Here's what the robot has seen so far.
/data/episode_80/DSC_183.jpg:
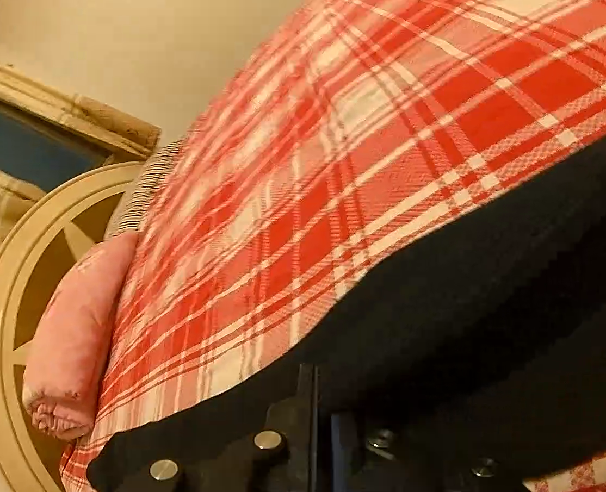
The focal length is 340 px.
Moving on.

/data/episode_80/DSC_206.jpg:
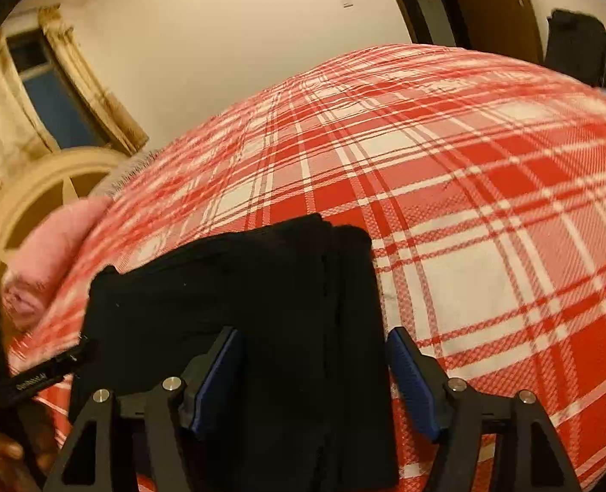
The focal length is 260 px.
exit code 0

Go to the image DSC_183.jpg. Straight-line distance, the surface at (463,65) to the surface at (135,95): 187.7 centimetres.
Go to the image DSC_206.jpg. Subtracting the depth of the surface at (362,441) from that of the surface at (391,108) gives 21.1 centimetres.
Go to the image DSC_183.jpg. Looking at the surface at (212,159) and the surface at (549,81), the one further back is the surface at (212,159).
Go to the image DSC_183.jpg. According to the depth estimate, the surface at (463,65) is 16.1 centimetres from the camera.
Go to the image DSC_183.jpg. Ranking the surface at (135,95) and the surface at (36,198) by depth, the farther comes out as the surface at (135,95).
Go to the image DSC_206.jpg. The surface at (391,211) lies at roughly 15.6 centimetres from the camera.
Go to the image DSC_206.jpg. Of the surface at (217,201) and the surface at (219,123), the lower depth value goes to the surface at (217,201).
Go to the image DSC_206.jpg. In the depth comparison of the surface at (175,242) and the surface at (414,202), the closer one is the surface at (414,202).
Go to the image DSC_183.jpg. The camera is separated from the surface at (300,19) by 76.7 centimetres.
